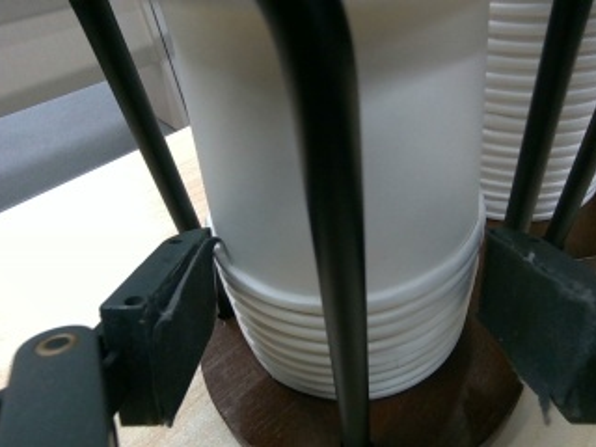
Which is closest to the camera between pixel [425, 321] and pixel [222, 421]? pixel [425, 321]
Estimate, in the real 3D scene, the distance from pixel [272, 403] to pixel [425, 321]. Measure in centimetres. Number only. 5.0
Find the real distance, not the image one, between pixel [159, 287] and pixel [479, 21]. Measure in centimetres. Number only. 6.4
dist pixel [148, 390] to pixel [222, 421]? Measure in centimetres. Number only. 6.7
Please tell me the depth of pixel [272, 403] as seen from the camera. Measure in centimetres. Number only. 11.3
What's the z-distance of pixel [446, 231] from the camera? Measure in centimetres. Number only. 7.3
